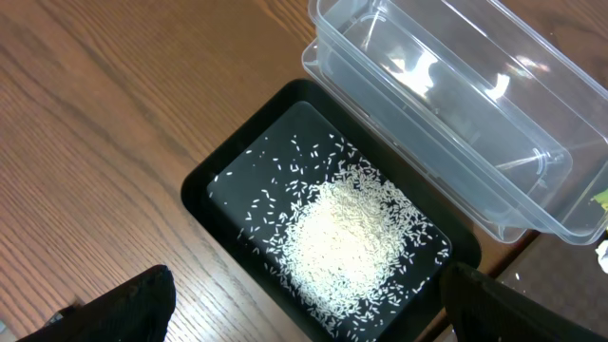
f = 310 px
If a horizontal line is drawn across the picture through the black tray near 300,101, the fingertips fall below it.
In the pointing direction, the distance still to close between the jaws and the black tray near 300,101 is 29.0 centimeters.
